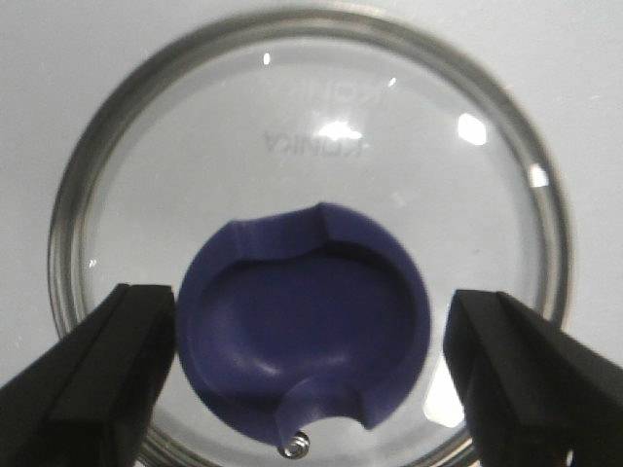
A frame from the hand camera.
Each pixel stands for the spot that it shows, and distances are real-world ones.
Operator: Any idea how far the point at x=43, y=88 is from the point at x=403, y=290? Reply in plain English.
Robot: The point at x=43, y=88 and the point at x=403, y=290 are 13.9 cm apart.
Operator: What's the depth of the point at x=382, y=258 in this frame? Reply in plain English.
Robot: In camera coordinates, the point at x=382, y=258 has a depth of 11.6 cm.
Operator: Answer this for the image: the point at x=505, y=246 closer to the camera than the point at x=553, y=403?
Robot: No.
Operator: Out of the point at x=403, y=290 and the point at x=57, y=298, which one is the farther away? Reply in plain English.
Robot: For the point at x=403, y=290 versus the point at x=57, y=298, the deeper object is the point at x=57, y=298.
